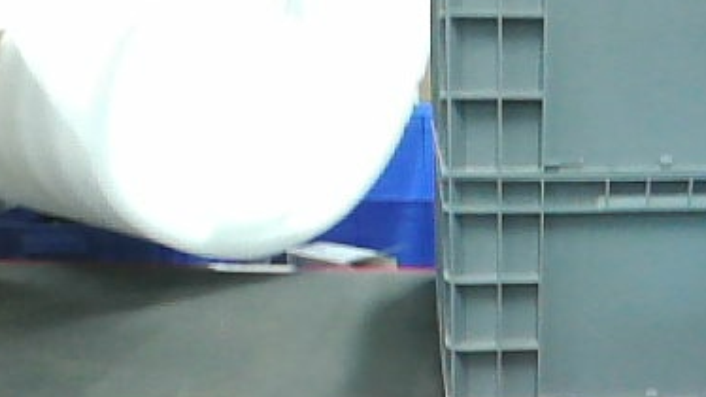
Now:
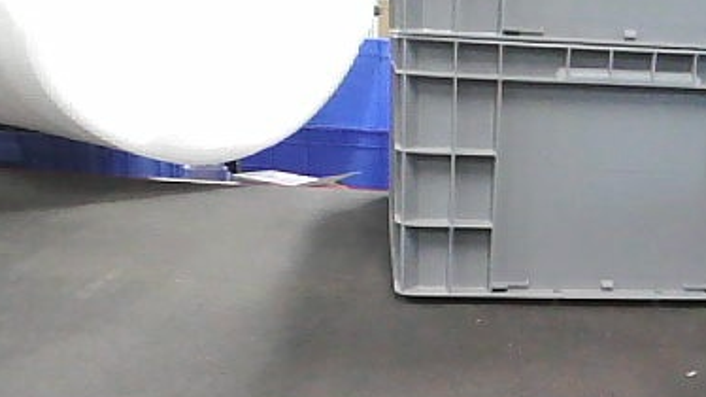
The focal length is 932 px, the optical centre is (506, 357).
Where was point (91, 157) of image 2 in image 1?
[151, 248]
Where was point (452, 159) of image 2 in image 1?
[498, 288]
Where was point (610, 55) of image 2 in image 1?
[648, 184]
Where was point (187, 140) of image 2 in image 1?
[243, 237]
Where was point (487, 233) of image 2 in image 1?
[534, 354]
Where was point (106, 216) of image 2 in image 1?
[170, 320]
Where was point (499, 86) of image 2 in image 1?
[541, 218]
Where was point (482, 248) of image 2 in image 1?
[529, 368]
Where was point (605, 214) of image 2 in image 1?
[647, 330]
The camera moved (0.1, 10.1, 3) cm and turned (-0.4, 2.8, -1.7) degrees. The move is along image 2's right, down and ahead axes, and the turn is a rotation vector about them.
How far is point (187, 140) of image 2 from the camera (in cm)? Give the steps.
Same point in image 1: (243, 237)
Lens distortion: small
With the camera's turn undone = (243, 237) rotated by (0.4, -2.8, 1.7) degrees = (197, 220)
Disparity in y = 220 - 140 = 80 px
Pixels from centre = 220 - 357 = -137 px
Depth = (focal length * move down - pixels from centre * move ahead) / disparity = (932 * 10.1 - (-137) * 3) / 80 = (9413.2 - (-411)) / 80 = 9824.2 / 80 = 122.8 cm
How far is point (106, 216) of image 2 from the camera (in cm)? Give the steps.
Same point in image 1: (170, 320)
Lens distortion: small
With the camera's turn undone = (170, 320) rotated by (0.4, -2.8, 1.7) degrees = (119, 302)
Disparity in y = 302 - 216 = 86 px
Pixels from centre = 302 - 357 = -55 px
Depth = (focal length * move down - pixels from centre * move ahead) / disparity = (932 * 10.1 - (-55) * 3) / 86 = (9413.2 - (-165)) / 86 = 9578.2 / 86 = 111.4 cm
